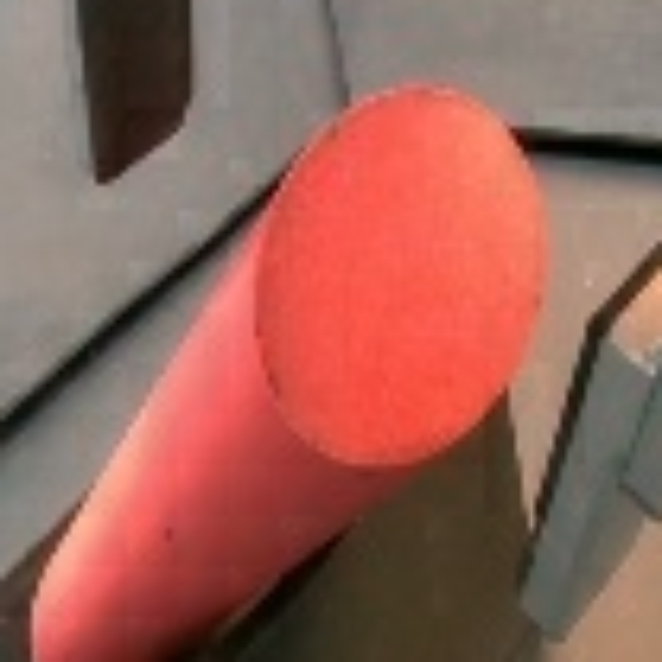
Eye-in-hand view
Input: depth of the surface at (315, 181)
Give it in inches. Return JSON.
Output: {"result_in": 5.2}
Input: How far off is the surface at (582, 467) from the surface at (315, 308), in inches? Return JSON.
Output: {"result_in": 1.4}
Input: Which of these is closer to the viewer: the surface at (194, 512) or the surface at (270, 346)? Return JSON.
Output: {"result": "surface at (270, 346)"}
Input: Please tell me the depth of the surface at (187, 499) as seen from the camera. Give it in inches. Return JSON.
Output: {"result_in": 5.8}
Input: Estimate depth: the surface at (321, 206). Give it in inches. Return JSON.
Output: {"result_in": 5.2}
